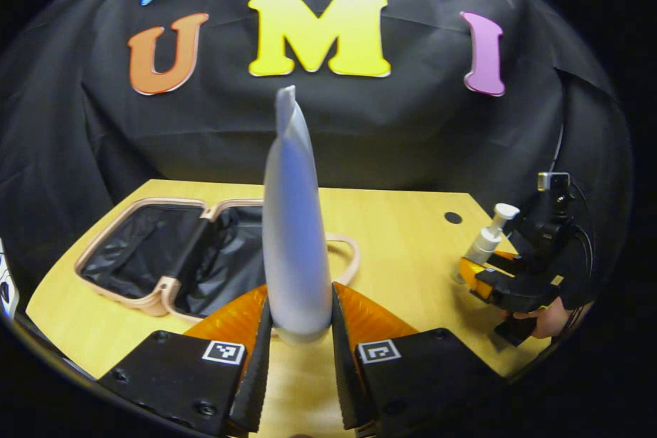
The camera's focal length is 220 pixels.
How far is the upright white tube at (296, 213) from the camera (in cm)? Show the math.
Physical size ~ 2.6 cm
Opposite edges: (262, 218), (320, 210)
Size in the image = sqrt((320 - 262)**2 + (218 - 210)**2) = 59 px
Distance from the camera = focal length * physical size / size in the image = 220 * 2.6 / 59 = 9.7 cm
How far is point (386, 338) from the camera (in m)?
0.071
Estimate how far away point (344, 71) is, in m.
0.449
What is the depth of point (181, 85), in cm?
50.2
